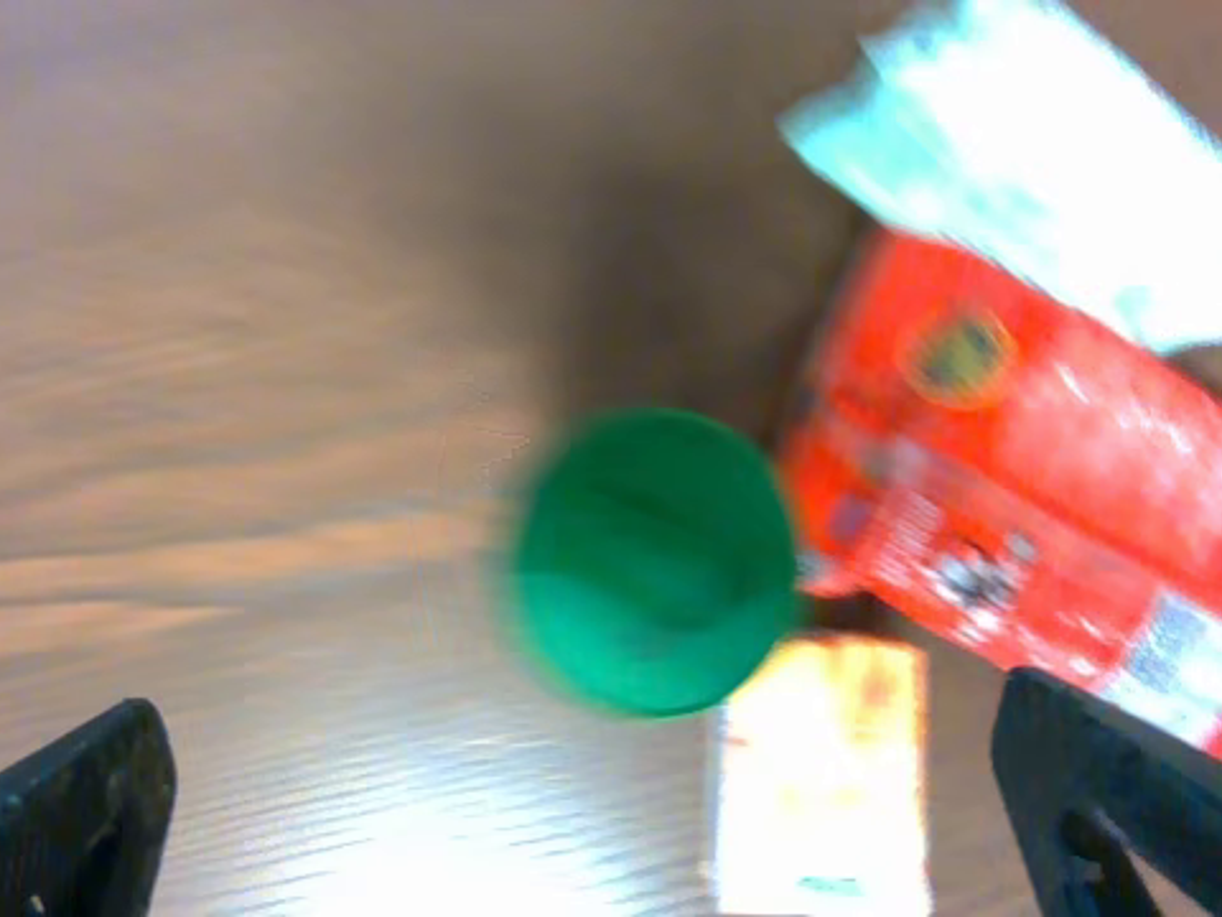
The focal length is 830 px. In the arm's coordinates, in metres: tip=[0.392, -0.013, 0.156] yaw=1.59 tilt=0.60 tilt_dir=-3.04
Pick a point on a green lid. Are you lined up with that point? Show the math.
Green lid: pixel (658, 607)
Where the gripper would land if lowered vertically: (584, 685)
Gap right in the picture ≈ 0.015 m
Gap up in the picture ≈ 0.017 m
Picture right, in the arm's axes = (cos(yaw), sin(yaw)) = (cos(1.59), sin(1.59)) = (-0.019, 1.000)
Picture up, in the arm's axes = (-sin(yaw), cos(yaw)) = (-1.000, -0.019)
Move = gap right × picture right + gap up × picture up = 0.015 × (-0.019, 1.000) + 0.017 × (-1.000, -0.019) = (-0.017, 0.015) m
Goal = tip + move = (0.392, -0.013) + (-0.017, 0.015) = (0.375, 0.002) m
Length of the move = √((-0.017)² + 0.015²) = 0.023 m
Lined up (within 0.02 m)? 0.023 ≥ 0.02, so no
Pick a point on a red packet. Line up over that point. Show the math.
Red packet: pixel (1116, 536)
Where the gripper would land if lowered vertically: (584, 685)
Gap right in the picture ≈ 0.140 m
Gap up in the picture ≈ 0.035 m
Picture right, in the arm's axes = (cos(yaw), sin(yaw)) = (cos(1.59), sin(1.59)) = (-0.019, 1.000)
Picture up, in the arm's axes = (-sin(yaw), cos(yaw)) = (-1.000, -0.019)
Move = gap right × picture right + gap up × picture up = 0.140 × (-0.019, 1.000) + 0.035 × (-1.000, -0.019) = (-0.038, 0.139) m
Goal = tip + move = (0.392, -0.013) + (-0.038, 0.139) = (0.354, 0.126) m
Length of the move = √((-0.038)² + 0.139²) = 0.144 m
Lined up to begin with (within 0.02 m)? 0.144 ≥ 0.02, so no
